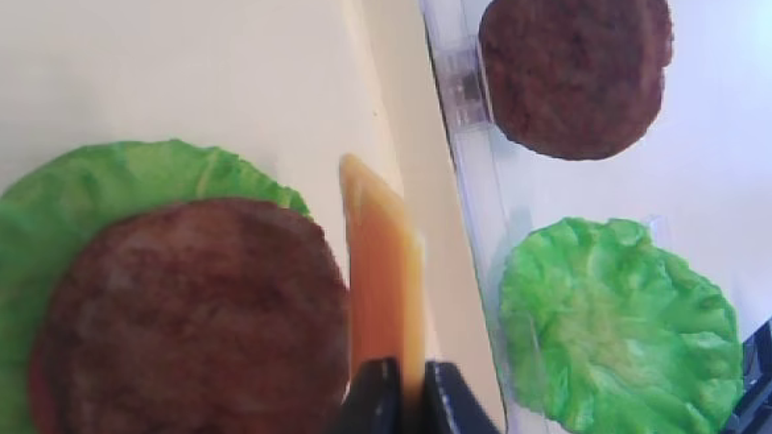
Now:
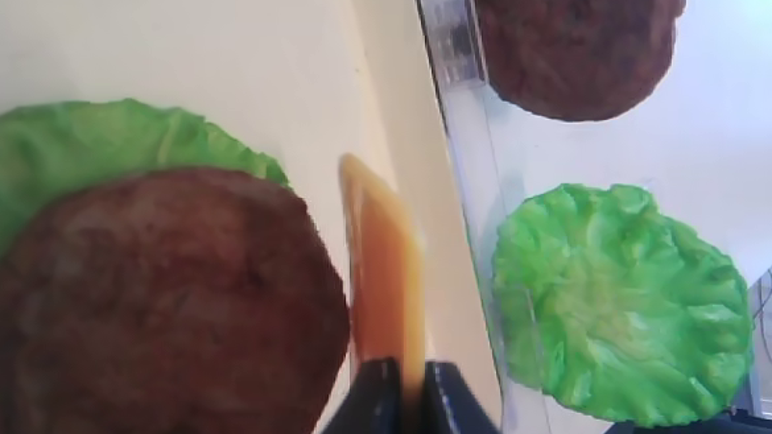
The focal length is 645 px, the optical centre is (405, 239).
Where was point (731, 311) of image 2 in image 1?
[721, 339]
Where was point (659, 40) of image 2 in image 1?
[648, 86]
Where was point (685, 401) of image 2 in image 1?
[682, 426]
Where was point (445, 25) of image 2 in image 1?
[457, 73]
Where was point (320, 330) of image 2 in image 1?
[333, 344]
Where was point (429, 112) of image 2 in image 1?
[439, 151]
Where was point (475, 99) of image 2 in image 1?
[484, 140]
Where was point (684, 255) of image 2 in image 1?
[676, 285]
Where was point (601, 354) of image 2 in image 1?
[602, 380]
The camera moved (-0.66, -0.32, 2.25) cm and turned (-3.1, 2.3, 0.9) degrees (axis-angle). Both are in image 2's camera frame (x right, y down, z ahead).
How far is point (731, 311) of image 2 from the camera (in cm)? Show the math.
Same point in image 1: (721, 339)
Lens distortion: small
Corrected for the turn = (721, 339) rotated by (3.1, -2.3, -0.9) degrees = (689, 297)
Shift in x = 689 - 731 = -42 px
Pixels from centre = 689 - 405 = 284 px
Depth = (focal length · move right - pixels from centre · move ahead) / shift = (645 · (-0.66) - 284 · 2.25) / (-42) = (-425.7 - 639) / (-42) = -1064.7 / (-42) = 25.4 cm
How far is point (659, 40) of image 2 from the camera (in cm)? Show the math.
Same point in image 1: (648, 86)
Lens distortion: small
Corrected for the turn = (648, 86) rotated by (3.1, -2.3, -0.9) degrees = (619, 47)
Shift in x = 619 - 659 = -40 px
Pixels from centre = 619 - 405 = 214 px
Depth = (focal length · move right - pixels from centre · move ahead) / shift = (645 · (-0.66) - 214 · 2.25) / (-40) = (-425.7 - 481.5) / (-40) = -907.2 / (-40) = 22.7 cm
